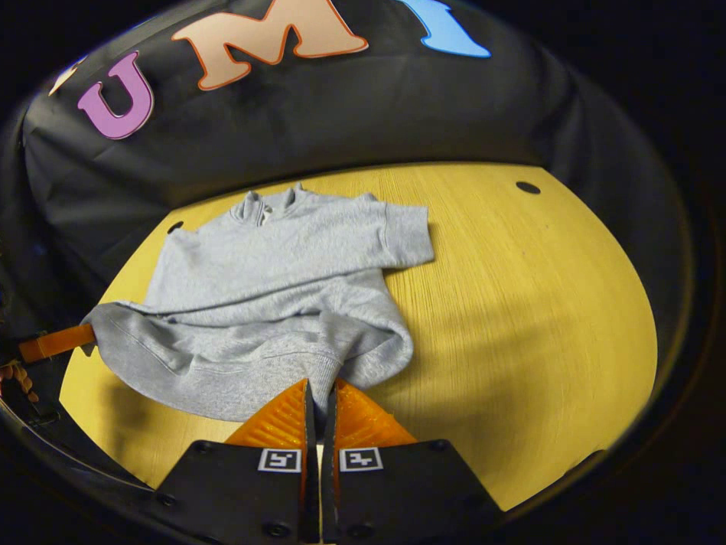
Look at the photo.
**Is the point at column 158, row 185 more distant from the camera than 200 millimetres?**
yes

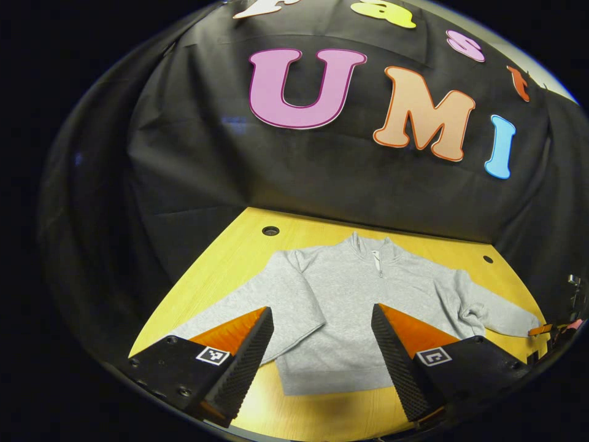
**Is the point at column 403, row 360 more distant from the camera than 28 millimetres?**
yes

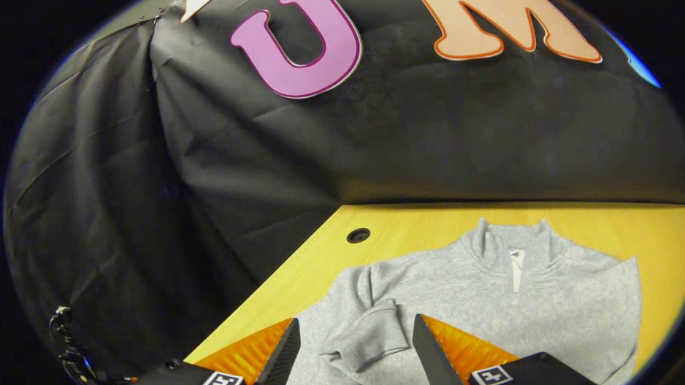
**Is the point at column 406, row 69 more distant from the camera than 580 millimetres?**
no

